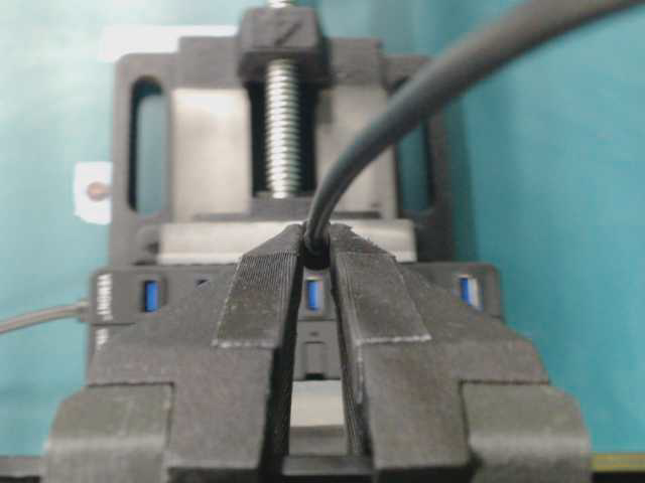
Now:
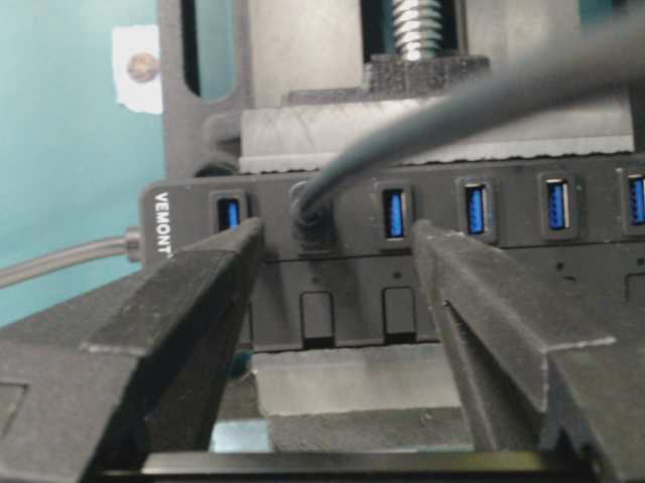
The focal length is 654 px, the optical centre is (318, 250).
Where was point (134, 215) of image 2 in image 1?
[81, 292]
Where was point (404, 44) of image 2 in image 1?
[273, 187]
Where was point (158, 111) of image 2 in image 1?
[106, 222]
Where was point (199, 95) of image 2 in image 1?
[136, 212]
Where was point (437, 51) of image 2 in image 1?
[298, 193]
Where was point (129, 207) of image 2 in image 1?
[76, 290]
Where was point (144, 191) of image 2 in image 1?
[93, 273]
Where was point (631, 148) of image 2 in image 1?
[414, 259]
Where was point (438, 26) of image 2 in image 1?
[299, 177]
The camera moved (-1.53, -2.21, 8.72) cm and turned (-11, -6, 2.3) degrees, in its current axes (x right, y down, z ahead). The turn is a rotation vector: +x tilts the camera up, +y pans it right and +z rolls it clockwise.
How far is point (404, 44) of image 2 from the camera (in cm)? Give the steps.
Match in image 1: (273, 187)
Lens distortion: small
Corrected for the turn = (273, 187) rotated by (11, 6, -2.3) degrees = (336, 57)
Parallax in x = 336 − 404 = -68 px
Pixels from centre = 336 − 318 = 18 px
Depth = (focal length × move right − pixels from centre × move ahead) ÷ parallax = (654 × (-1.53) − 18 × 8.72) ÷ (-68) = (-1000.62 − 156.96) ÷ (-68) = -1157.58 ÷ (-68) = 17.0 cm
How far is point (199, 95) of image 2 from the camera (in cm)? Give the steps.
Match in image 1: (136, 212)
Lens distortion: small
Corrected for the turn = (136, 212) rotated by (11, 6, -2.3) degrees = (200, 91)
Parallax in y = 91 − 95 = -4 px, too small to triangulate
Estimated depth ≈ 22.1 cm
